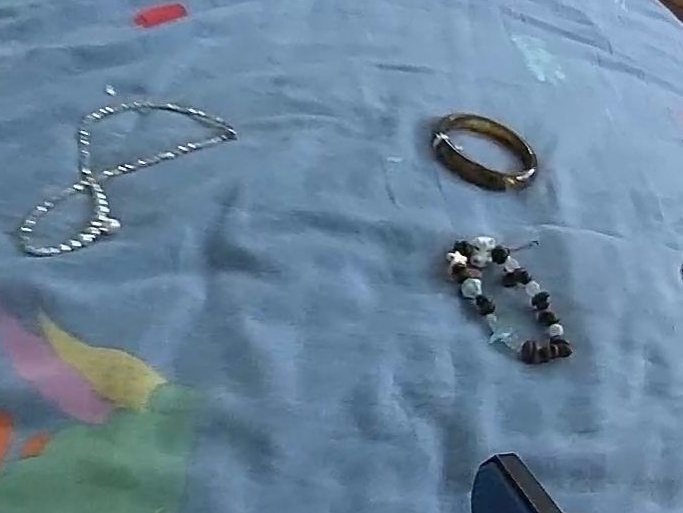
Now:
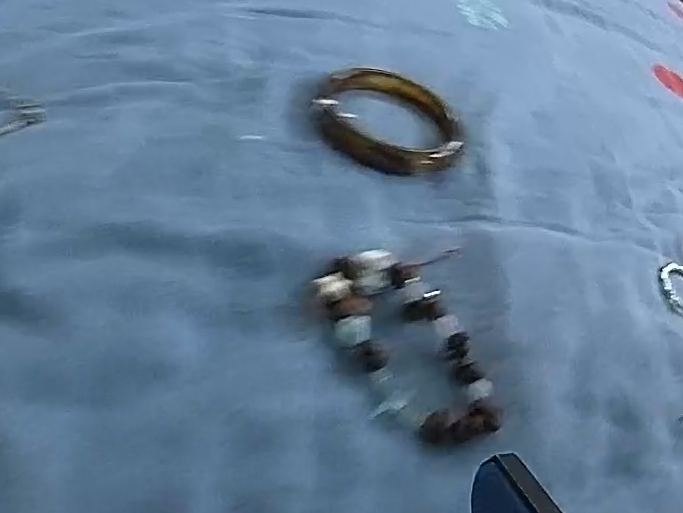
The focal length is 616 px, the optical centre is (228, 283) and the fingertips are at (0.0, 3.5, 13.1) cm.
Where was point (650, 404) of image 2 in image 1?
[675, 352]
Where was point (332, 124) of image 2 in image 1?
[447, 153]
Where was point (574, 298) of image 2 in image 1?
[618, 279]
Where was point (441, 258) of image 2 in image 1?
[526, 246]
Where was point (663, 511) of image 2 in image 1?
out of view
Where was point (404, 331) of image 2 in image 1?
[504, 292]
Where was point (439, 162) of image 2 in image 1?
[521, 183]
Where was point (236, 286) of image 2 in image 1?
[394, 256]
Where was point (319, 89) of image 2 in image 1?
[434, 127]
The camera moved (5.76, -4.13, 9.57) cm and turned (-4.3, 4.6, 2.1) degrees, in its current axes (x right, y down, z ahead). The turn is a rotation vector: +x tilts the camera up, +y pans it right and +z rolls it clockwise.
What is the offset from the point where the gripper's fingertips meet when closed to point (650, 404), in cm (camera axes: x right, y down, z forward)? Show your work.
Same point in image 1: (675, 352)
Lens distortion: too large to triangulate
Depth ≈ 20.7 cm
Right of the camera ≈ 17.4 cm
Down from the camera ≈ 5.0 cm
From the fingertips = (right, down, depth) − fingertips = (17.4, 5.0, 20.7) − (0.0, 3.5, 13.1) = (17.4, 1.5, 7.6) cm
Would the fingertips close on that exact spot? no
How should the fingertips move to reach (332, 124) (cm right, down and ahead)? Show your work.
Same point in image 1: (447, 153)
Lens distortion: too large to triangulate
Depth ≈ 27.3 cm
Right of the camera ≈ 4.7 cm
Down from the camera ≈ -7.3 cm
From the fingertips = (right, down, depth) − fingertips = (4.7, -7.3, 27.3) − (0.0, 3.5, 13.1) = (4.7, -10.8, 14.2) cm
Would the fingertips close on that exact spot? no
